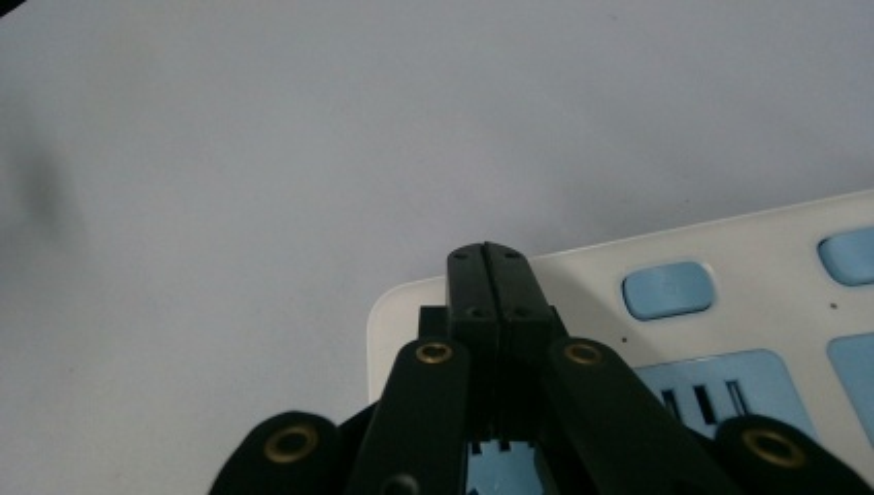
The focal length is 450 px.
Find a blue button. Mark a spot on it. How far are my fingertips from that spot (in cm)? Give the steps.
Where the fingertips would meet: at (471, 273), depth ~ 11.2 cm
Blue button: at (668, 289), depth ~ 10.2 cm
Ahead = object depth - fingertip depth = 10.2 - 11.2 = -1.0 cm
Right of the fingertips ~ 4.4 cm
Down from the fingertips ~ 0.3 cm
Straight-line distance = sqrt(ahead**2 + right**2 + down**2) = sqrt((-1.0)**2 + 4.4**2 + 0.3**2) = 4.5 cm
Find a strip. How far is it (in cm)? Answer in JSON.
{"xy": [745, 271], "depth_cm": 9.9}
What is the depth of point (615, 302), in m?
0.104
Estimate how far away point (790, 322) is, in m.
0.093
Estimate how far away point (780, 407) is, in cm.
8.7
